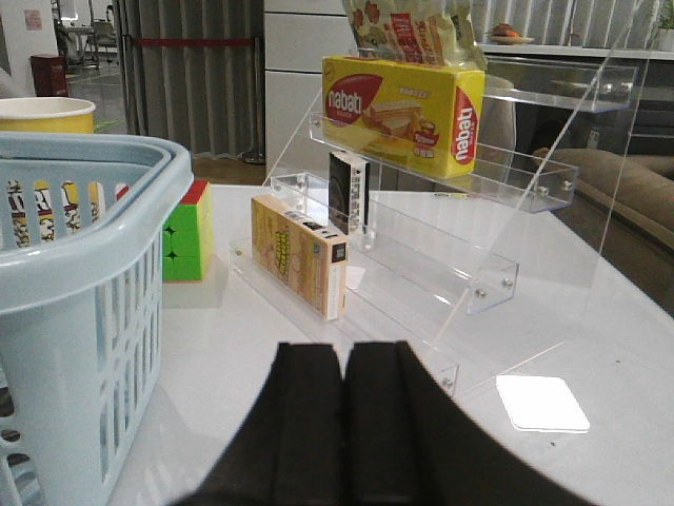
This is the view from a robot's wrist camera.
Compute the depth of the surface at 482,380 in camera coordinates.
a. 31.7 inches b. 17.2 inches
b. 17.2 inches
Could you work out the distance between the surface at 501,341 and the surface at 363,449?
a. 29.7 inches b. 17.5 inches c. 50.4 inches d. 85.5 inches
b. 17.5 inches
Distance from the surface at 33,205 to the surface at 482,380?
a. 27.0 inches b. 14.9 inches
b. 14.9 inches
